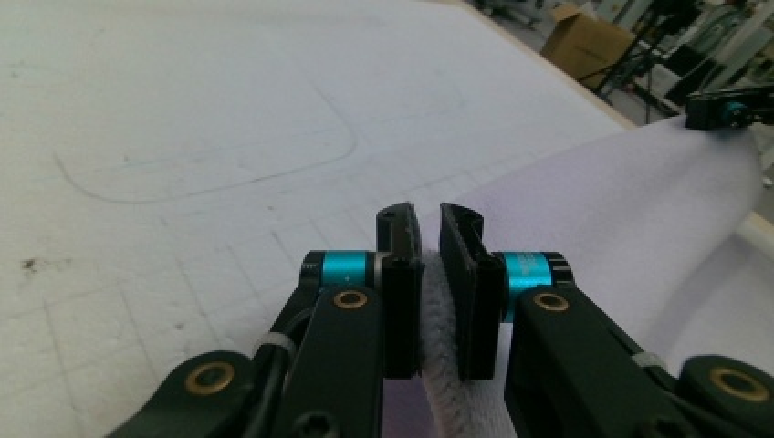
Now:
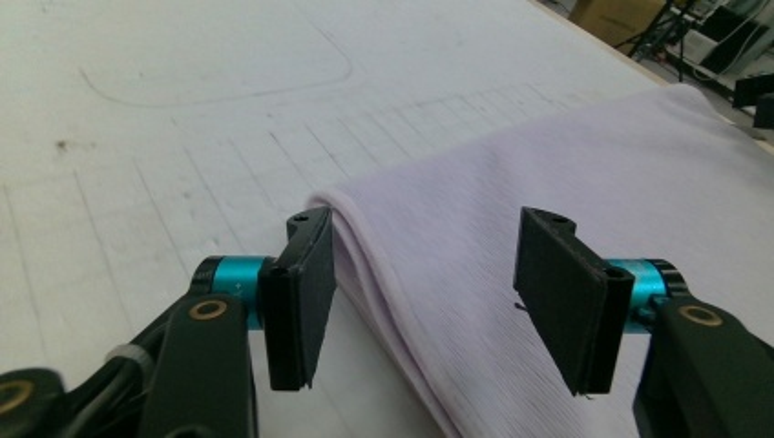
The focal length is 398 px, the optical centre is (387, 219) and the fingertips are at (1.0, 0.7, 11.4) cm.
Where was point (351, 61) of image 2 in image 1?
[354, 131]
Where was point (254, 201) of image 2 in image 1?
[257, 329]
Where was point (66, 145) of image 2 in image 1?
[35, 264]
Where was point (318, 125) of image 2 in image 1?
[323, 218]
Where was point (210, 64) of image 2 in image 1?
[204, 142]
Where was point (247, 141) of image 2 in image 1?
[247, 245]
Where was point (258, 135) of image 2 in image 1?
[259, 236]
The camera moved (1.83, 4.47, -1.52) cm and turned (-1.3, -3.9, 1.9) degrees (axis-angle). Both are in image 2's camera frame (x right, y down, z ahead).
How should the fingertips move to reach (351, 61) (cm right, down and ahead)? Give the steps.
Same point in image 1: (354, 131)
Lens distortion: small
With the camera's turn undone = (354, 131) rotated by (1.3, 3.9, -1.9) degrees = (378, 123)
Parallax in y = 123 - 61 = 62 px
Pixels from centre = 123 - 219 = -96 px
Depth = (focal length * move down - pixels from centre * move ahead) / parallax = (398 * 4.47 - (-96) * (-1.52)) / 62 = (1779.06 - 145.92) / 62 = 1633.14 / 62 = 26.3 cm
Right of the camera = (x - centre x) * depth / focal length = (351 - 387) * 26.3 / 398 = -2.4 cm
Down from the camera = (y - centre y) * depth / focal length = (61 - 219) * 26.3 / 398 = -10.4 cm
Offset = (right, down, depth) - fingertips = (-2.4, -10.4, 26.3) - (1.0, 0.7, 11.4) = (-3.4, -11.1, 14.9) cm
Between the fingers? no
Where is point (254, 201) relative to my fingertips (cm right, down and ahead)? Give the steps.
Same point in image 1: (257, 329)
Lens distortion: small
With the camera's turn undone = (257, 329) rotated by (1.3, 3.9, -1.9) degrees = (290, 321)
Parallax in y = 321 - 201 = 120 px
Pixels from centre = 321 - 219 = 102 px
Depth = (focal length * move down - pixels from centre * move ahead) / parallax = (398 * 4.47 - 102 * (-1.52)) / 120 = (1779.06 - (-155.04)) / 120 = 1934.1 / 120 = 16.1 cm
Right of the camera = (x - centre x) * depth / focal length = (254 - 387) * 16.1 / 398 = -5.4 cm
Down from the camera = (y - centre y) * depth / focal length = (201 - 219) * 16.1 / 398 = -0.7 cm
Offset = (right, down, depth) - fingertips = (-5.4, -0.7, 16.1) - (1.0, 0.7, 11.4) = (-6.4, -1.4, 4.7) cm
Between the fingers? no
